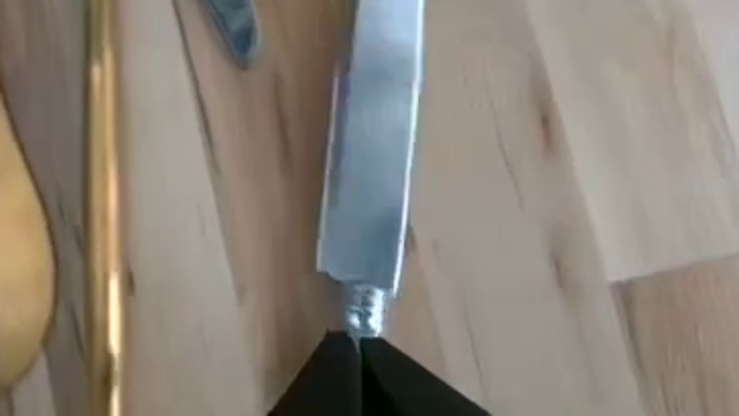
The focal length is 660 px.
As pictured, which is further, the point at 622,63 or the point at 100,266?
the point at 622,63

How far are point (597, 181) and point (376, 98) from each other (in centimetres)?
5.9

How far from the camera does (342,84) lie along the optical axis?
15.6 centimetres

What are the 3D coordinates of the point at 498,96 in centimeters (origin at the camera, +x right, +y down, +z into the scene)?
(3.1, -2.7, 16.8)

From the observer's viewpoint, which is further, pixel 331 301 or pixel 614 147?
pixel 614 147

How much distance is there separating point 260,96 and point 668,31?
0.353 feet

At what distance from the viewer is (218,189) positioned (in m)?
0.151

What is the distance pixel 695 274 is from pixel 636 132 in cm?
3.8

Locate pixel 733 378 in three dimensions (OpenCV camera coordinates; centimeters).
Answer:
(8.8, 4.1, 16.4)

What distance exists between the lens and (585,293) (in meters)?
0.162

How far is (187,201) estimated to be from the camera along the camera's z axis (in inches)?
5.87

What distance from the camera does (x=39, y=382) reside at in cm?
13.5

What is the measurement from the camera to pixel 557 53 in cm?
17.4

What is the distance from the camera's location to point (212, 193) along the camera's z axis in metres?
0.150

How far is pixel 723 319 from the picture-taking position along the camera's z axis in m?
0.167

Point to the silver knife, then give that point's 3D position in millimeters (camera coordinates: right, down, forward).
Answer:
(378, 106), at (2, -23, 155)

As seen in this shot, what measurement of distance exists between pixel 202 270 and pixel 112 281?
2.0cm
